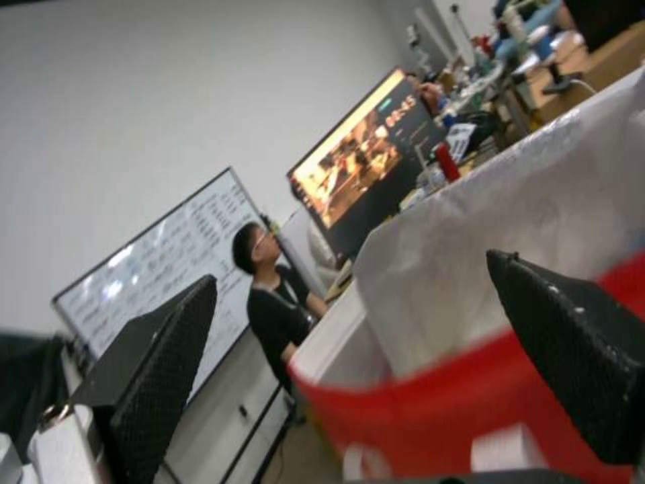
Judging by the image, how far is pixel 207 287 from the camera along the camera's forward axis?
4.36 inches

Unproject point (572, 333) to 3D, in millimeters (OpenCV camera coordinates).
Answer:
(62, 16, 80)

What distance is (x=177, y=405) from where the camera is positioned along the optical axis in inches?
3.55

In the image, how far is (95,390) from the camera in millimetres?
73

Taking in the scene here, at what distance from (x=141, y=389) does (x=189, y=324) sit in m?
0.024

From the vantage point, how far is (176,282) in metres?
2.266

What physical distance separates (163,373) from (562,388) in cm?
10.3

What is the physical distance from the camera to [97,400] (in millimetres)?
70

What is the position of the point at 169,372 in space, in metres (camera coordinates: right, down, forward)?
(-0.040, 0.025, 0.086)

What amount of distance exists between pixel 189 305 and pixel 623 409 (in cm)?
10.8

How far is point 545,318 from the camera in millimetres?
90

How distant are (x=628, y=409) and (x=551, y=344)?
0.022 m

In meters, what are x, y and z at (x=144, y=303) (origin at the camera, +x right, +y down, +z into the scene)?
(-1.149, 0.275, 2.113)

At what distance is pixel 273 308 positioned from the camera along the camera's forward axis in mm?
1752

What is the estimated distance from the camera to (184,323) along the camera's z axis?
0.310 feet

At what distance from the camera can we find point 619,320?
76 mm
